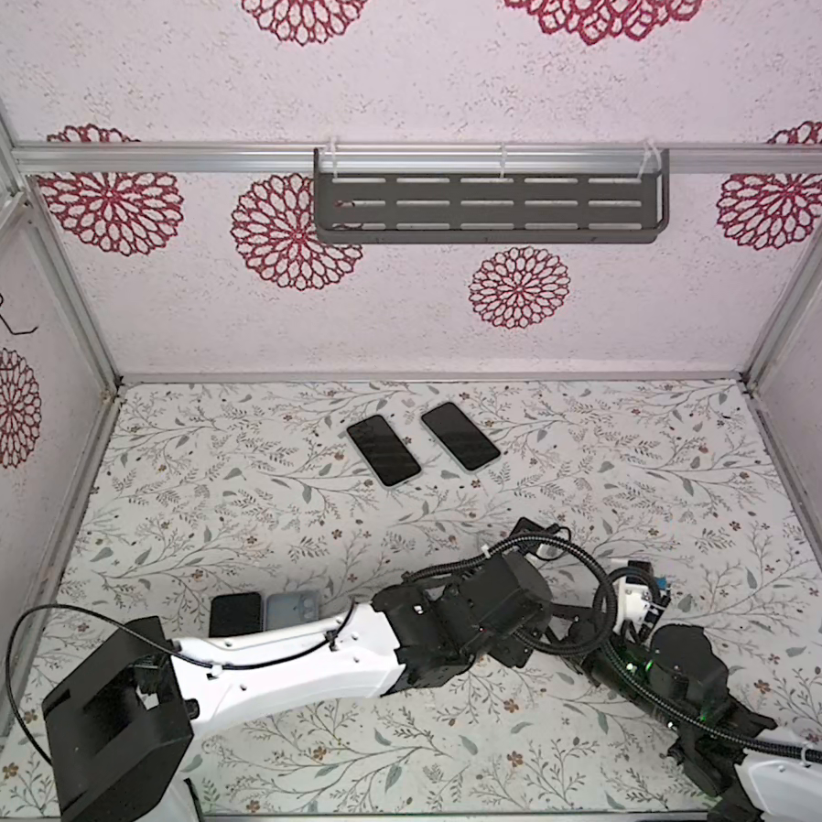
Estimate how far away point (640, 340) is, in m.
1.230
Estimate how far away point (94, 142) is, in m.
0.930
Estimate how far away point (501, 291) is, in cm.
115.7
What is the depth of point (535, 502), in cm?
107.5
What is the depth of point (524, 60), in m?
0.863
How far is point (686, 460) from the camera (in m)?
1.124
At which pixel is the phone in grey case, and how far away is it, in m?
(390, 459), 1.119 m
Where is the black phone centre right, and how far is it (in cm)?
(459, 434), 114.6 cm
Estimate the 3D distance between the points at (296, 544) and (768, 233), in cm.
87.5
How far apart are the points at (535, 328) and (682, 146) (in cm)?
37.2
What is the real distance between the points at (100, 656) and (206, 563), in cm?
54.8
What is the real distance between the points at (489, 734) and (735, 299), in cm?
82.5
